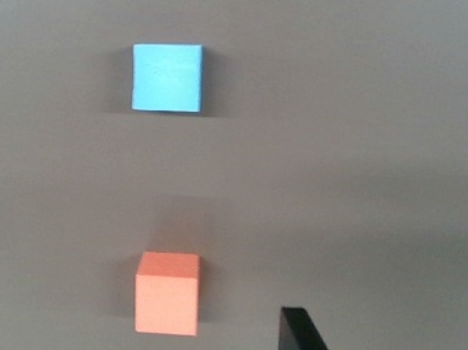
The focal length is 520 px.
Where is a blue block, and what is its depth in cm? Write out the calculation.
Location: (168, 69)
Edge pixels: (134, 77), (201, 79)
Size in the image = sqrt((201 - 134)^2 + (79 - 77)^2) = 67 px
Real size: about 6.0 cm
Depth = focal length * real size / size in the image = 520 * 6.0 / 67 = 46.6 cm
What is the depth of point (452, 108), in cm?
51.0
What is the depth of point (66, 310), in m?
0.586
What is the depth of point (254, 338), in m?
0.576
